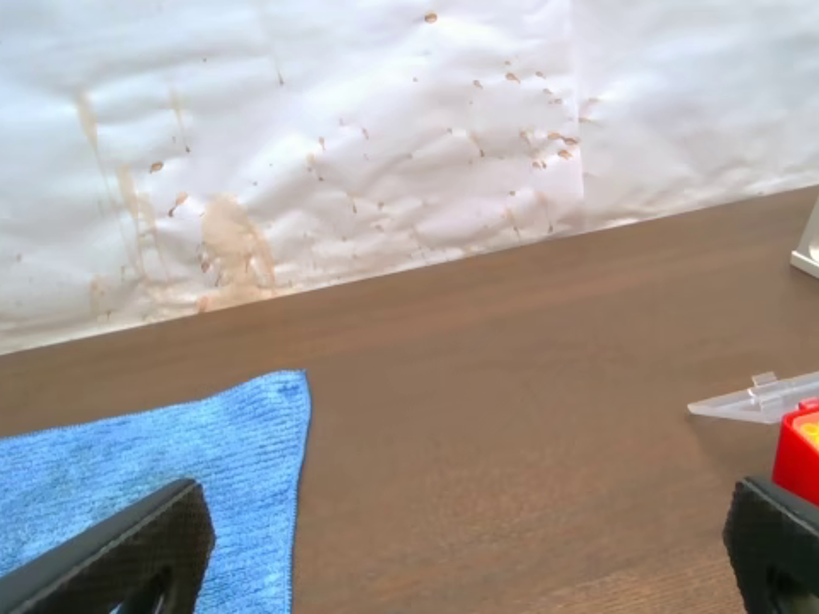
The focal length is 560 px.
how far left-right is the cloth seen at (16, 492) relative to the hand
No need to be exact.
Maybe 31 centimeters left.

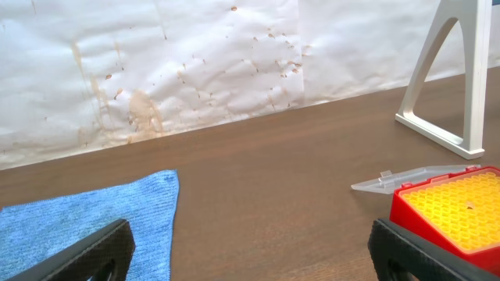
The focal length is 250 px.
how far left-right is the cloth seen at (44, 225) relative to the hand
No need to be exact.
Maybe 31 centimeters left.

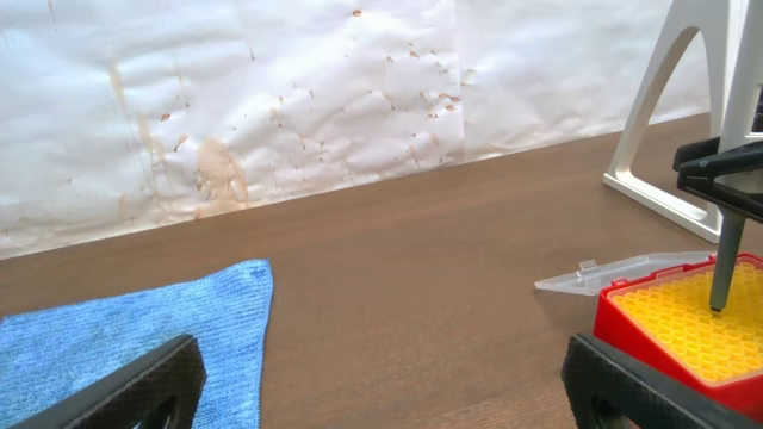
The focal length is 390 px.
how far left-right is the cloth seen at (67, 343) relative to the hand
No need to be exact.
Maybe 31 centimeters left.

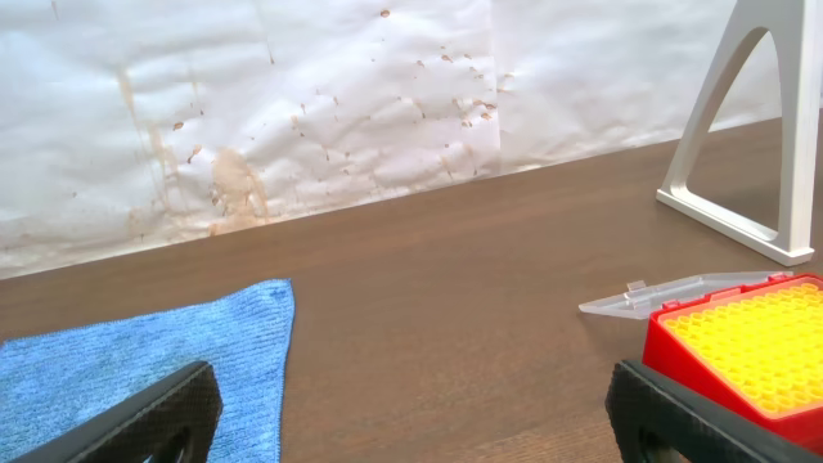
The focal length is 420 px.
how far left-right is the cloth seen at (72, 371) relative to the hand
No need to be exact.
Maybe 31 centimeters left.

